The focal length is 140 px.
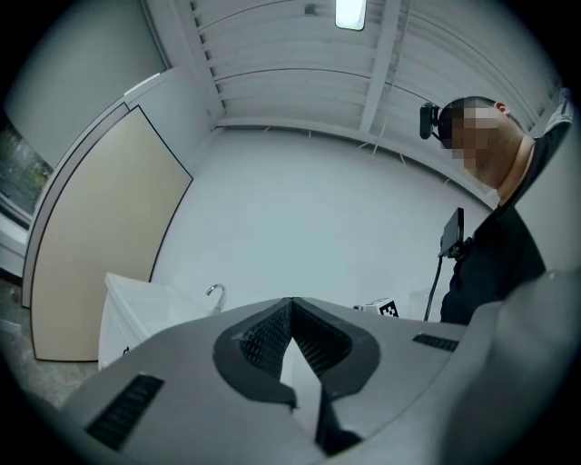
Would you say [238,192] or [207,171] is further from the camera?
[207,171]

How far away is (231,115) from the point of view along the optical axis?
1612 mm

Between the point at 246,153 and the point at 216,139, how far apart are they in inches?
29.70

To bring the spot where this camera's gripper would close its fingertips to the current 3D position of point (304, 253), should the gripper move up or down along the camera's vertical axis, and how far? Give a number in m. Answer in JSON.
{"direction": "down", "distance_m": 0.088}

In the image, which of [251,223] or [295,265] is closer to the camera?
[295,265]

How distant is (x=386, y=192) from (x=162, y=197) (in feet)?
6.603

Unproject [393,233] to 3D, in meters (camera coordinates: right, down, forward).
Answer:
(0.794, 0.011, 0.906)

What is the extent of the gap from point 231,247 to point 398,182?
5.314ft

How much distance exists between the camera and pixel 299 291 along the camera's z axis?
0.808 m

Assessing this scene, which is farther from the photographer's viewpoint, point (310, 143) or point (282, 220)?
point (310, 143)

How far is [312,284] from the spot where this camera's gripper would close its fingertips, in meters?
0.769

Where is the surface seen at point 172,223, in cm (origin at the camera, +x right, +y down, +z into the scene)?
(-110.7, -8.1, 108.8)

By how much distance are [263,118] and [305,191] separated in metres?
1.153

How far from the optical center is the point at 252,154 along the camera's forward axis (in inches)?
53.79

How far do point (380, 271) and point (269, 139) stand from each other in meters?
1.760

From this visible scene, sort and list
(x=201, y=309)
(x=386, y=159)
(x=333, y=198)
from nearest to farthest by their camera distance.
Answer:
(x=201, y=309)
(x=333, y=198)
(x=386, y=159)

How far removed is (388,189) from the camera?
42.33 inches

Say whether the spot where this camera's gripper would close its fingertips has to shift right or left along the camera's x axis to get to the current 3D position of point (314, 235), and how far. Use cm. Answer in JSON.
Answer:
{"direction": "right", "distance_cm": 16.8}

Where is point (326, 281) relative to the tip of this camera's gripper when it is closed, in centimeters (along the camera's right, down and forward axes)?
(22.3, 25.6, 70.6)

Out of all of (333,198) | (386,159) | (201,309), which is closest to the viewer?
(201,309)

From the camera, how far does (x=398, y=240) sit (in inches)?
34.73

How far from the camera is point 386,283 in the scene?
0.772 meters

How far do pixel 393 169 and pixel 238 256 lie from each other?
1.695 meters

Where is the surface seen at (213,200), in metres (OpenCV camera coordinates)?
(-0.683, -0.292, 1.146)

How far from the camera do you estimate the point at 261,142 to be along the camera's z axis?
4.798 ft

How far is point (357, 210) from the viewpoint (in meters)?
1.006

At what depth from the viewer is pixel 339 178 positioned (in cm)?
114.6
